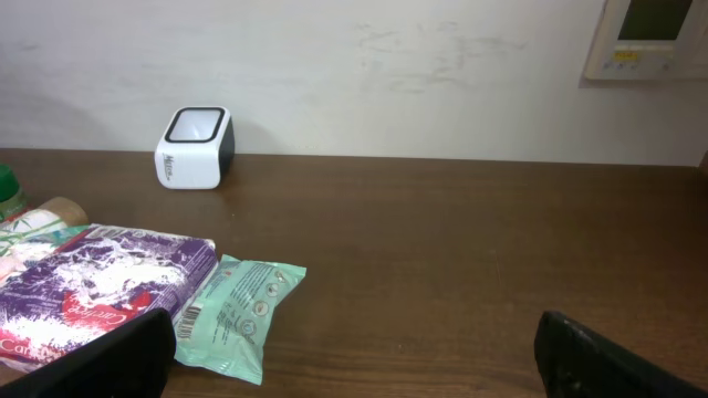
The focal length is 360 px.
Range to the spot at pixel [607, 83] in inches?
21.4 inches
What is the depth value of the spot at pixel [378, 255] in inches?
15.5 inches
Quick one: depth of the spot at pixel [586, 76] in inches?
21.2 inches
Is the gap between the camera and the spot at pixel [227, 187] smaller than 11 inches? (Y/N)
N
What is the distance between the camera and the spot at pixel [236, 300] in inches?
10.9 inches
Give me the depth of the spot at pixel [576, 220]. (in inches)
18.0 inches
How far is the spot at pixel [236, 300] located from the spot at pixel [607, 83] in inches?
23.9 inches
